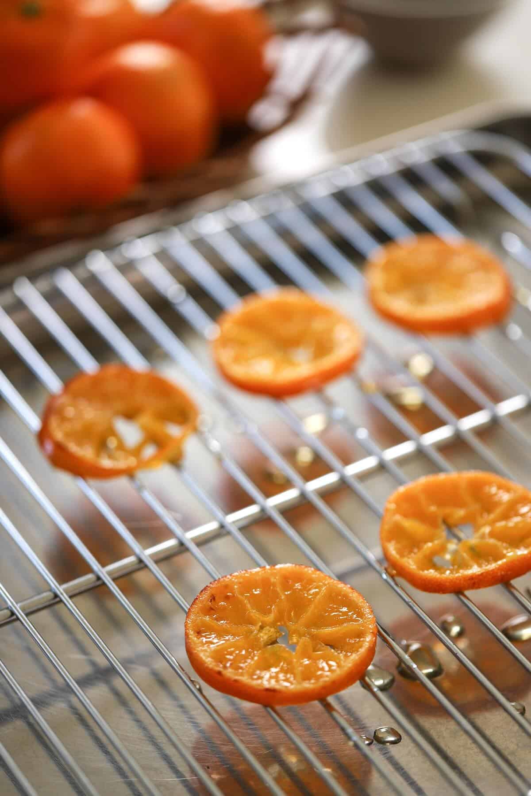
(1) Between the whole orange at <158, 102> and the candied orange slice at <259, 625>, which is at greater depth?
Solution: the whole orange
(2) Between the spot at pixel <60, 301> and the spot at pixel <414, 22>, which is at greater depth?
Solution: the spot at pixel <414, 22>
(3) Between the spot at pixel <324, 603> and the spot at pixel <527, 250>, which is at greater depth?
Solution: the spot at pixel <527, 250>
(4) Measure the straight-line distance from the whole orange at <158, 102> to the candied orange slice at <259, 625>.
Solution: 241 mm
